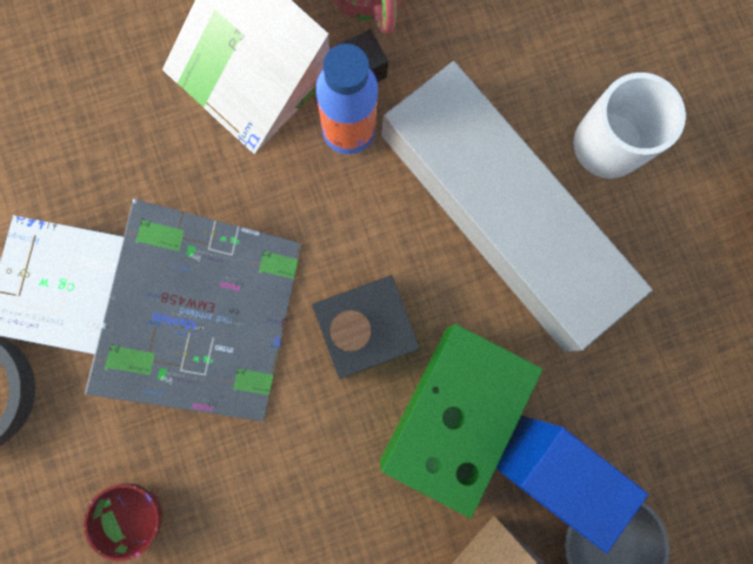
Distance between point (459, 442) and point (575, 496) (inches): 3.5
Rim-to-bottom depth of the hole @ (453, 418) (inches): 0.6
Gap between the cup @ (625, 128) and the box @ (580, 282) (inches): 1.7
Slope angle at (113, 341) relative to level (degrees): 23
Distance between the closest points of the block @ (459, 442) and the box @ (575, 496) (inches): 0.2
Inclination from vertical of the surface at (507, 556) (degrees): 0
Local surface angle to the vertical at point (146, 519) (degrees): 90
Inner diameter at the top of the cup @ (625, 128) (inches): 2.1
